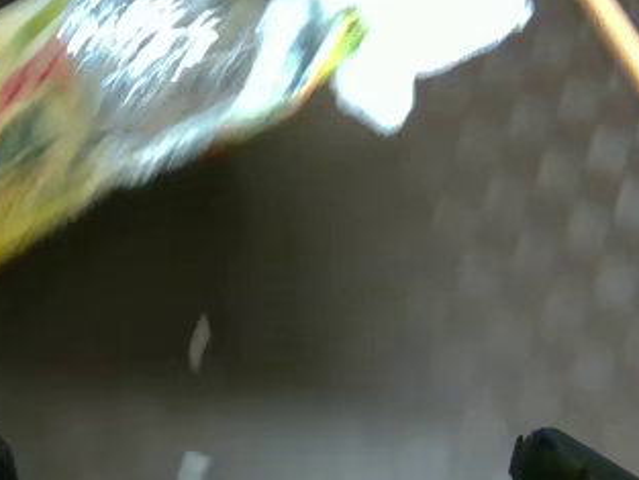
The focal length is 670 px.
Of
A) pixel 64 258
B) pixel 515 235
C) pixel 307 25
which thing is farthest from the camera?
pixel 515 235

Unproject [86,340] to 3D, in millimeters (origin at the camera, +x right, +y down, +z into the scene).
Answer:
(-61, 26, 169)

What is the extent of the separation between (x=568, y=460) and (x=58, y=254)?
13.5cm

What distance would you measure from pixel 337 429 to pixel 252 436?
0.074 feet

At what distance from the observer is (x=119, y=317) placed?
17.2cm

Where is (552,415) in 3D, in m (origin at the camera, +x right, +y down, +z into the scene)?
(0.062, 0.047, 0.184)

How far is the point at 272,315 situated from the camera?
0.584ft

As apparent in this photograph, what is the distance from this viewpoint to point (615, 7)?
0.211 metres

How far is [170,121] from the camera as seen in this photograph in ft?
0.555

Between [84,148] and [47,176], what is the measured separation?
1.2 centimetres

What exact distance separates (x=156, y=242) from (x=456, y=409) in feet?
0.302

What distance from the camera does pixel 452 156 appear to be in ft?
0.638

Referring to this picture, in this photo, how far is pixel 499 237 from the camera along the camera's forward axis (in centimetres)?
19.2

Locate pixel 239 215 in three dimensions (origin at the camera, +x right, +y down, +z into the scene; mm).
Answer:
(-22, -7, 182)

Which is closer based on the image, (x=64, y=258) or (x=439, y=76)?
(x=64, y=258)

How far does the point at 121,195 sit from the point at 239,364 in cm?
5.6

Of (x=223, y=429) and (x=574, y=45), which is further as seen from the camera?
(x=574, y=45)

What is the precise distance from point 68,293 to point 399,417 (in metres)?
0.094

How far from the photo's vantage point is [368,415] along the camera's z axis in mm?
177

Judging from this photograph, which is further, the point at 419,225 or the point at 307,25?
the point at 419,225

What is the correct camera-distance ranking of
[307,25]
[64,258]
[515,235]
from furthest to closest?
[515,235] → [64,258] → [307,25]

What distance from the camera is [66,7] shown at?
16.7cm

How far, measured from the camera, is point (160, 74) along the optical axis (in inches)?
6.81
